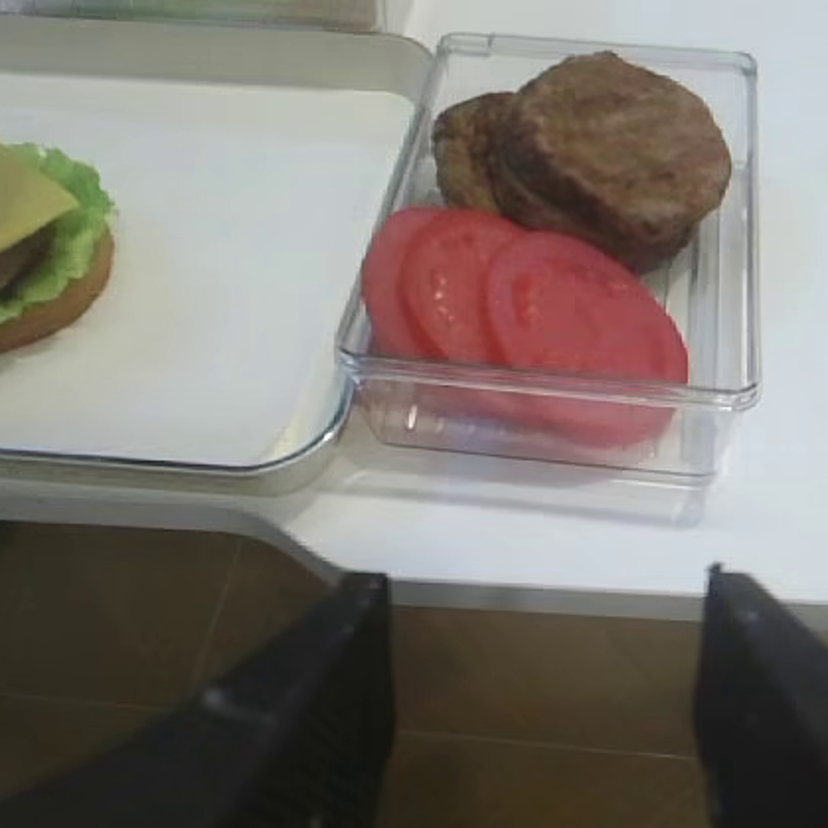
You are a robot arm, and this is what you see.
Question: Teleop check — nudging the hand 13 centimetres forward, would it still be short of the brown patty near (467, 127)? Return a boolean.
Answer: True

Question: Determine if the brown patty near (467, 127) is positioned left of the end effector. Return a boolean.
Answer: True

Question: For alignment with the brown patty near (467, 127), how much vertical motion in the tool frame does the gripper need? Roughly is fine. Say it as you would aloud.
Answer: Up: five centimetres

